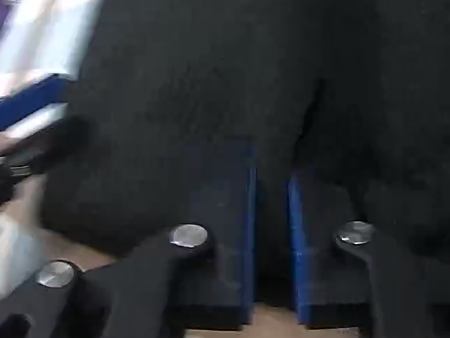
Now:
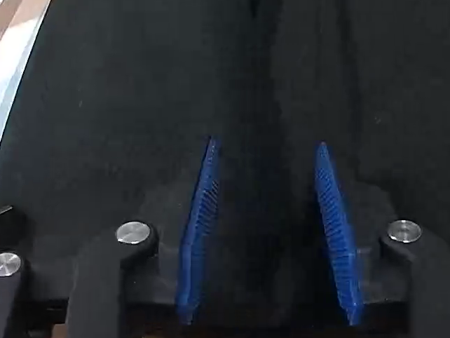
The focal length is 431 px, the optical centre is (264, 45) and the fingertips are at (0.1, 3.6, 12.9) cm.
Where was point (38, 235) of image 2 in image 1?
[106, 155]
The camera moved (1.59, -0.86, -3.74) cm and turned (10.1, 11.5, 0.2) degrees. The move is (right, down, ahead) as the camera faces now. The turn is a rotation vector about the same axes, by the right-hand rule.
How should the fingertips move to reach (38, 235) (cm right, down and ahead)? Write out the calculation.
Same point in image 1: (106, 155)
Lens distortion: too large to triangulate
Depth by eye ≈ 18.8 cm
Right of the camera ≈ -12.0 cm
Down from the camera ≈ 10.1 cm
Offset = (right, down, depth) − fingertips = (-12.0, 10.1, 18.8) − (0.1, 3.6, 12.9) = (-12.1, 6.5, 5.9) cm
Between the fingers? no
